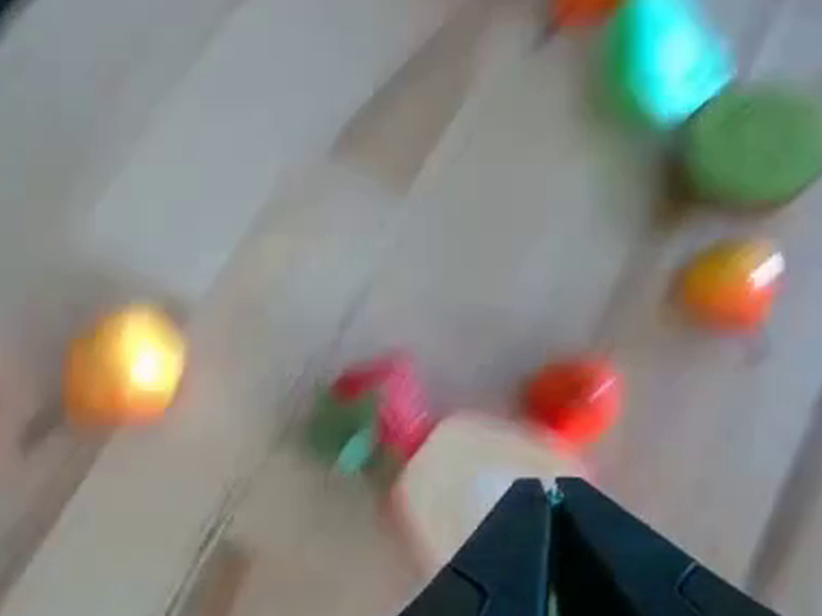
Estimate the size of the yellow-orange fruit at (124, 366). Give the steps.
Physical size ≈ 3.4 cm
Opposite edges: (124, 306), (124, 424)
Apparent size = 424 − 306 = 118 px
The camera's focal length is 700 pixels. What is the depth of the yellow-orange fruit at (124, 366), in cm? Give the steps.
Depth = focal length × physical size / apparent size = 700 × 3.4 / 118 = 20.2 cm
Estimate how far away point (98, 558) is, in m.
0.204
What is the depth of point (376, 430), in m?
0.204
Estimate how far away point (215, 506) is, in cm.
21.4
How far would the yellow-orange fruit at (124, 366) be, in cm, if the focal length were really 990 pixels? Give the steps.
Depth = focal length × physical size / apparent size = 990 × 3.4 / 118 = 28.5 cm
